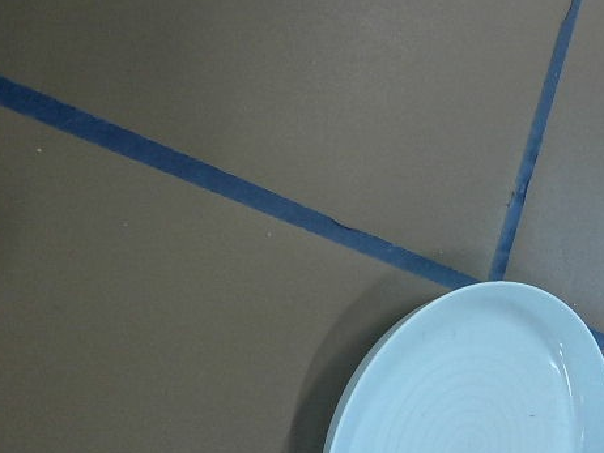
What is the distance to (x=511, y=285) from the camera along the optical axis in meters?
0.301

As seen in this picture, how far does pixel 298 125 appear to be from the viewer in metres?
0.270

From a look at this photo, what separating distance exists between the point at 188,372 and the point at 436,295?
12.7cm

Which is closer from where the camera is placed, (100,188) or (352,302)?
(100,188)

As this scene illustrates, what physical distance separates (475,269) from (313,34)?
0.146 metres

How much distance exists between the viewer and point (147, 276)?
246mm

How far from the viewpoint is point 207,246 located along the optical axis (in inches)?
10.08

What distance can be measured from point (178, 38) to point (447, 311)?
174mm

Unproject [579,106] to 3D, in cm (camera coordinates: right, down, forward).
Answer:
(16.2, -7.0, 34.3)

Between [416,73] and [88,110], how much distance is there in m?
0.153

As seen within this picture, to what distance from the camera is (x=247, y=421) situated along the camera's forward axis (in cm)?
26.7

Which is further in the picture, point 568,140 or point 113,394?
point 568,140

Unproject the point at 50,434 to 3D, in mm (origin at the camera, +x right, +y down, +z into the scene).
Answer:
(-94, 78, 235)

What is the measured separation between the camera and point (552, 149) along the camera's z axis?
33.5cm

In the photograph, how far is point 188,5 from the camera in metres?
0.248

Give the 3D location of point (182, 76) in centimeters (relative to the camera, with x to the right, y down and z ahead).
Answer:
(-4.8, -6.1, 24.9)

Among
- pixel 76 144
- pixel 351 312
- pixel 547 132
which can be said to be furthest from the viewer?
pixel 547 132

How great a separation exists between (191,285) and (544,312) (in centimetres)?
18.8

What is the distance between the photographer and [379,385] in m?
0.287

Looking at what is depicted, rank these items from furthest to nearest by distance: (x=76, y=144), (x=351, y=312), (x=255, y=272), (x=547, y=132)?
(x=547, y=132) > (x=351, y=312) > (x=255, y=272) > (x=76, y=144)

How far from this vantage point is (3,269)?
226 mm

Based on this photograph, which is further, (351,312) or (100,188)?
(351,312)

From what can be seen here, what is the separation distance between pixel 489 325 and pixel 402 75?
136mm
